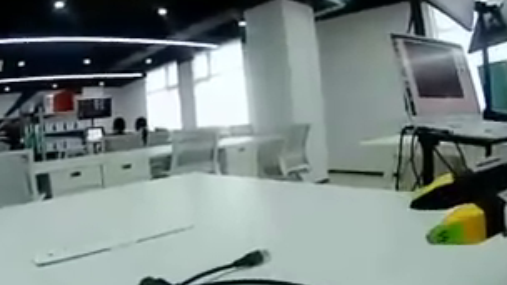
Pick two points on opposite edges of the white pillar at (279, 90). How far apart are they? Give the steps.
Physical size ~ 108.9 cm
Opposite edges: (249, 94), (320, 87)
Apparent size = sqrt((320 - 249)**2 + (94 - 87)**2) = 71 px
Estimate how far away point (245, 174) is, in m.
3.571
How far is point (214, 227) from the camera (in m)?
0.666
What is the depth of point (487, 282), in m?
0.295
